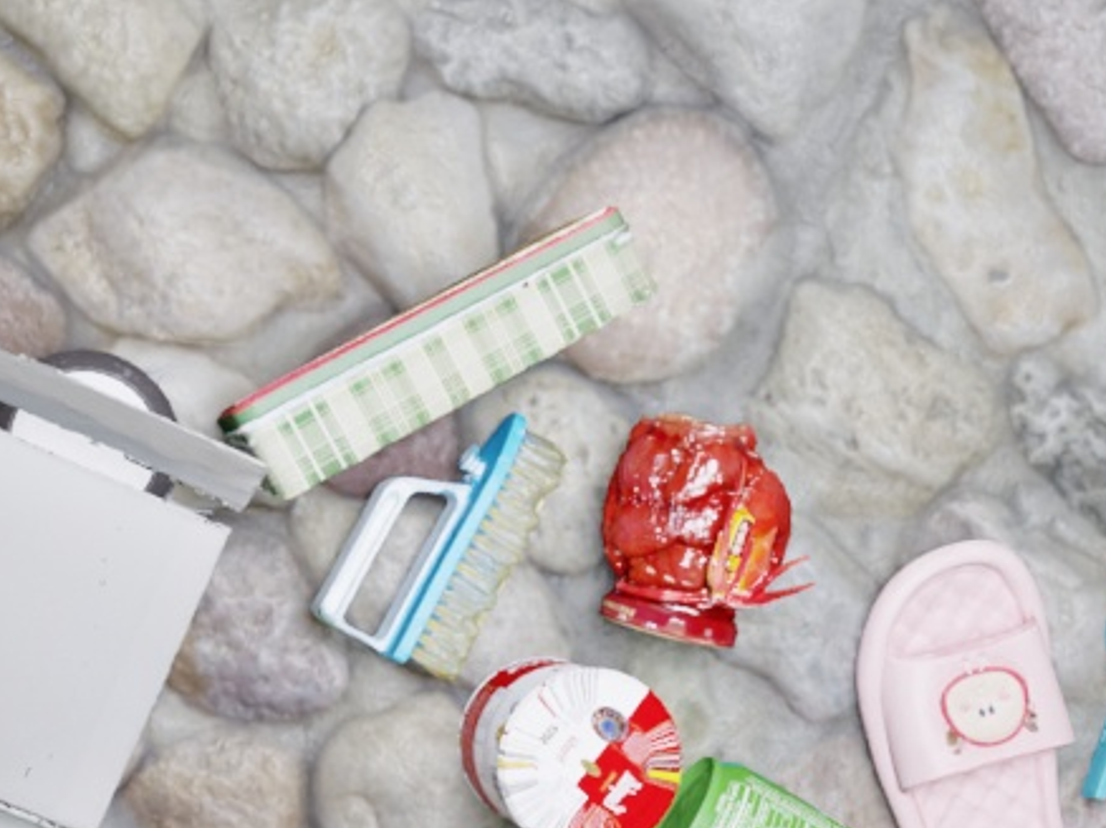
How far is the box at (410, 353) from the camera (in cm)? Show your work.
Edge pixels: (252, 458), (639, 245)
Physical size parallel to the image plane ≈ 20.7 cm
Size in the image = √((639 - 252)² + (458 - 245)²) = 442 px
Focal length ≈ 2320 px
Distance = focal length · physical size / size in the image = 2320 · 20.7 / 442 = 108.7 cm
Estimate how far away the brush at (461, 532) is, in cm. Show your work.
Edge pixels: (520, 412), (386, 658)
Physical size parallel to the image plane ≈ 13.6 cm
Size in the image = √((520 - 386)² + (658 - 412)²) = 280 px
Distance = focal length · physical size / size in the image = 2320 · 13.6 / 280 = 112.7 cm
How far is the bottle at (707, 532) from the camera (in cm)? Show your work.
Edge pixels: (707, 423), (707, 647)
Physical size parallel to the image plane ≈ 11.0 cm
Size in the image = 647 - 423 = 224 px
Distance = focal length · physical size / size in the image = 2320 · 11.0 / 224 = 113.9 cm
